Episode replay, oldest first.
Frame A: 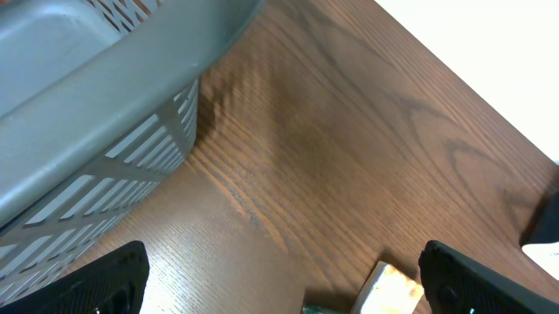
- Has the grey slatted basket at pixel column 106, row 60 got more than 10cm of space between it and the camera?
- No.
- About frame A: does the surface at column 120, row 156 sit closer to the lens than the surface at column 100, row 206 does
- Yes.
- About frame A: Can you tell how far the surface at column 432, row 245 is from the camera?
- 8.6cm.
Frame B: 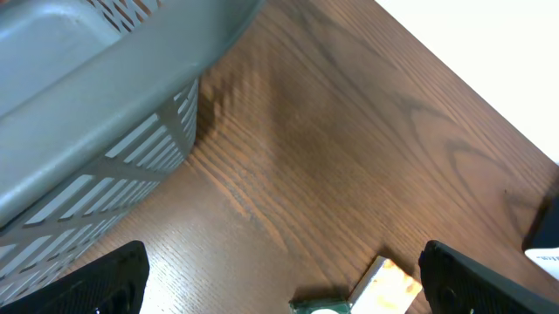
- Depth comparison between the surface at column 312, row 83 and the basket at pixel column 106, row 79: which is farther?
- The surface at column 312, row 83.
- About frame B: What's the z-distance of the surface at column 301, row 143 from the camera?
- 35.4cm.
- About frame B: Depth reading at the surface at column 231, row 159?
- 33.5cm.
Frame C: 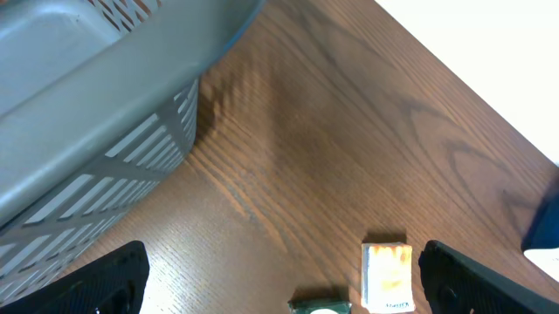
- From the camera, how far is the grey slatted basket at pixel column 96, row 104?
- 8.0cm.
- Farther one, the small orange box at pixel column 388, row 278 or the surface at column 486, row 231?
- The surface at column 486, row 231.
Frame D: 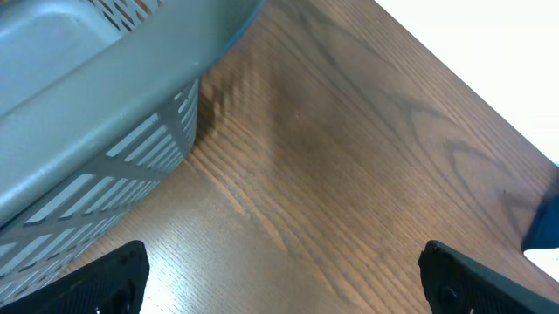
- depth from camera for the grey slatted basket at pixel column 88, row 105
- 7.9cm.
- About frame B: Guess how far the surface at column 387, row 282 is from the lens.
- 31.5cm.
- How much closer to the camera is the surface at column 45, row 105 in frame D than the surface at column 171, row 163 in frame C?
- 17.7cm.
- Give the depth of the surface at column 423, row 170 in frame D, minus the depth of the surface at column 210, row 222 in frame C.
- 5.9cm.
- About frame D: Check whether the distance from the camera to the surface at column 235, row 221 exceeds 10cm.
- Yes.
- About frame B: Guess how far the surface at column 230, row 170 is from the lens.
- 33.3cm.
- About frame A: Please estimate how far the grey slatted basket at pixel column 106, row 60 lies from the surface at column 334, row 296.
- 33.2cm.
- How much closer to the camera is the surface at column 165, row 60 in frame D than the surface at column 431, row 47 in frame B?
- 32.3cm.
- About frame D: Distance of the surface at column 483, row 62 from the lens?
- 38.1cm.
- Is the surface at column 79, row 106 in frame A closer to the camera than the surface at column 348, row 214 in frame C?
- Yes.
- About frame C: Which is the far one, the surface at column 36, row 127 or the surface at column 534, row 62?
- The surface at column 534, row 62.
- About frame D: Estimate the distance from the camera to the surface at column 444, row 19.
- 37.4cm.
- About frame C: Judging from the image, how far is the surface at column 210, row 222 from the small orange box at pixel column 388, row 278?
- 21.0cm.
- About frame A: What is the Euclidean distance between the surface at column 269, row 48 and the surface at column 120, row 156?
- 28.4cm.
